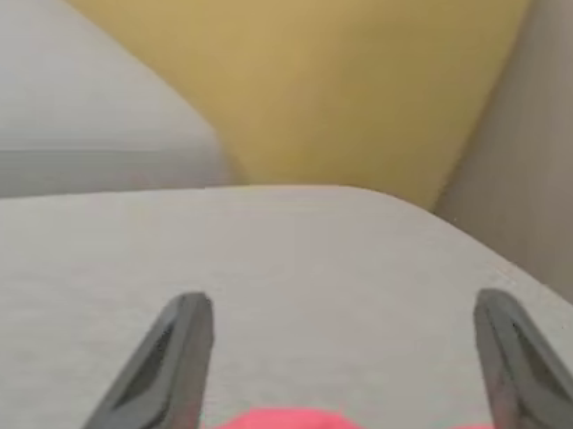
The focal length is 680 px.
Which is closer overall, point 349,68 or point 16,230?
point 16,230

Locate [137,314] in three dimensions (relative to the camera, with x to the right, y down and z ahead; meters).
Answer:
(-0.070, 0.048, 0.328)

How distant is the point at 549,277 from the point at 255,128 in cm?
41.4

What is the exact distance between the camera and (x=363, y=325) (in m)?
0.390

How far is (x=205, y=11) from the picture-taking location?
0.793 m

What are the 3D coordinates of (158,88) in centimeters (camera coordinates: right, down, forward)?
(-13.4, -13.3, 75.0)

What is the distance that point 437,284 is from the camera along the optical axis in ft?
1.574

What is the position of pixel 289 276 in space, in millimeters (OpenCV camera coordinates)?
(3, 38, 414)

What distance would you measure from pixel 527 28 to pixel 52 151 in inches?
23.09

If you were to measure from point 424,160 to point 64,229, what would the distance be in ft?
1.808

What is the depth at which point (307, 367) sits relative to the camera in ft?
1.099

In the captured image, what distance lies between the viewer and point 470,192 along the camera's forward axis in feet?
2.990

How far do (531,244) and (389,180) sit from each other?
20.8 centimetres

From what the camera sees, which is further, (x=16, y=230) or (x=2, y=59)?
(x=2, y=59)

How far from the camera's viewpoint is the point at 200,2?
0.800 metres

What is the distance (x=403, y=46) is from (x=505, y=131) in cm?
23.9

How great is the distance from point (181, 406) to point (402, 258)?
16.68 inches

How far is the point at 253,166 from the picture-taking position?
75.4 centimetres

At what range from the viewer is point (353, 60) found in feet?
2.279

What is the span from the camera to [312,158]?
2.415 feet

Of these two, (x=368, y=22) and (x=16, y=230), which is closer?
(x=16, y=230)
